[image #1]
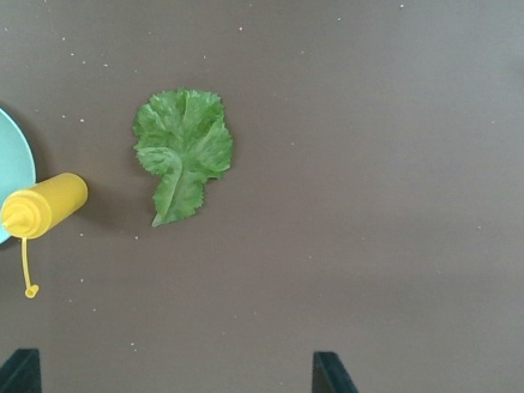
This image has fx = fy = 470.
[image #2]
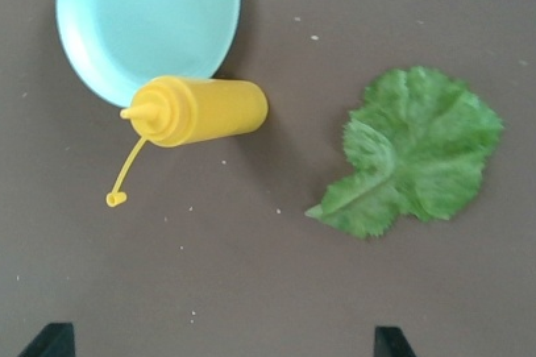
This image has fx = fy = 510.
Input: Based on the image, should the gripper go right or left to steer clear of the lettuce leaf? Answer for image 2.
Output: left
